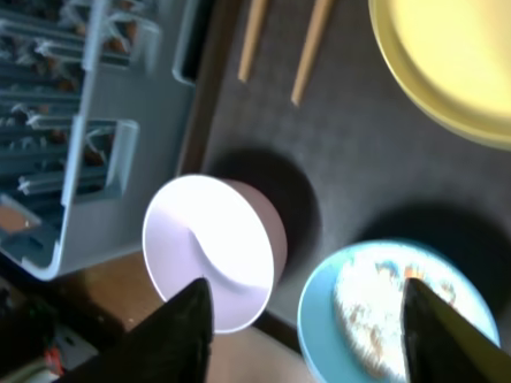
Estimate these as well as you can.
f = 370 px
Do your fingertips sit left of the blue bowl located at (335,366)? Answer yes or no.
Yes.
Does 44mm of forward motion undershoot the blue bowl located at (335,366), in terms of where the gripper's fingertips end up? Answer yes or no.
Yes.
